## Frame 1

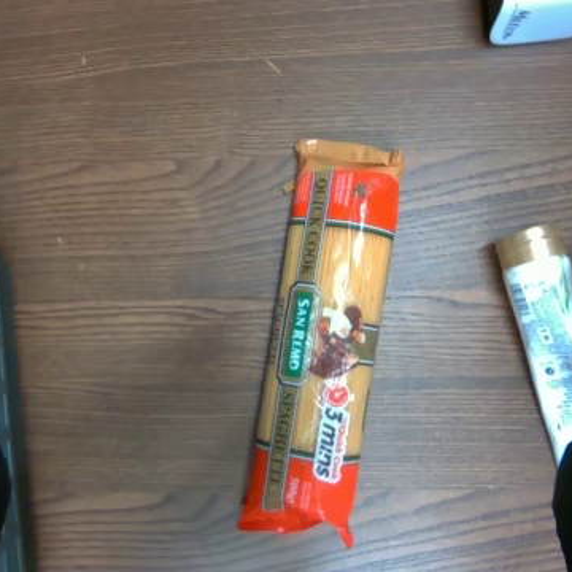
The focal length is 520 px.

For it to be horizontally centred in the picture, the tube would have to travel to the left.
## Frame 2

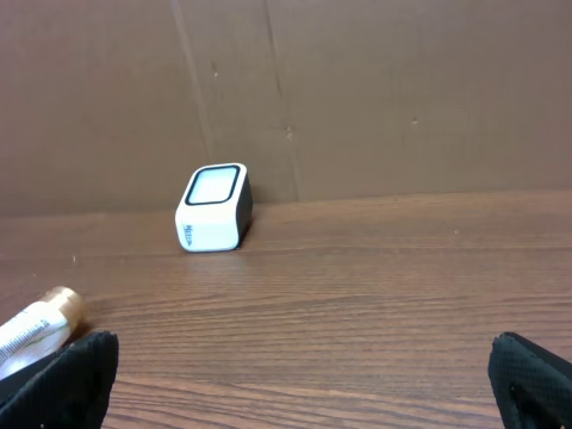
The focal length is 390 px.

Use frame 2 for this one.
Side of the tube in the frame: left.
